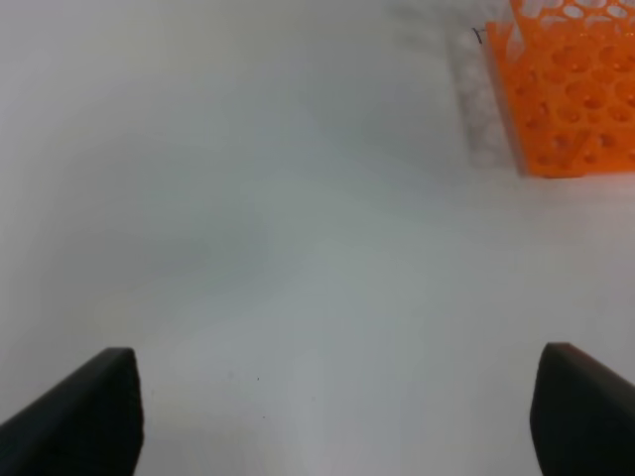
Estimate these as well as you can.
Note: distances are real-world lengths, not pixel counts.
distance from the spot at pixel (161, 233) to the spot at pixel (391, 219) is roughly 15.6 cm
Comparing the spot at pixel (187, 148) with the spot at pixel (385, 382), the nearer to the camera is the spot at pixel (385, 382).
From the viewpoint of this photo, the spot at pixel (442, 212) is 42.5 cm away.
